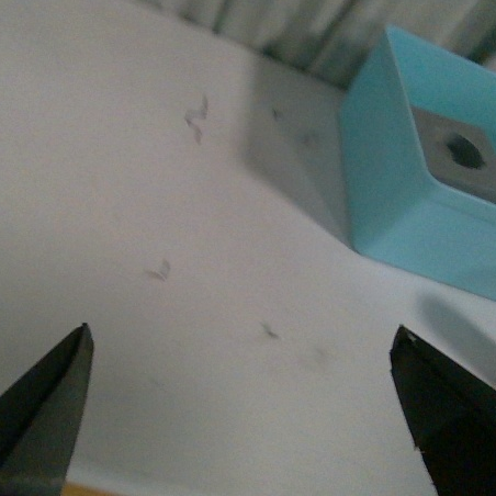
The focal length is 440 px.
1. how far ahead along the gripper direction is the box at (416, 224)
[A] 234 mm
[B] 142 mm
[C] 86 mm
[A] 234 mm
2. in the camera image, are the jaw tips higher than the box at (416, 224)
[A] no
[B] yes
[A] no
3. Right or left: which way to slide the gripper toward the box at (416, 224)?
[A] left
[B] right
[B] right
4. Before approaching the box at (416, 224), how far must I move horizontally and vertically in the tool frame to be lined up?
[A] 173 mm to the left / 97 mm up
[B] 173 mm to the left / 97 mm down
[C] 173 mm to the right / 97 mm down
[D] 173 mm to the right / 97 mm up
[C] 173 mm to the right / 97 mm down
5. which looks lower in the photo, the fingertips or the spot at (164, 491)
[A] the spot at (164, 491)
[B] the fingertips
[A] the spot at (164, 491)
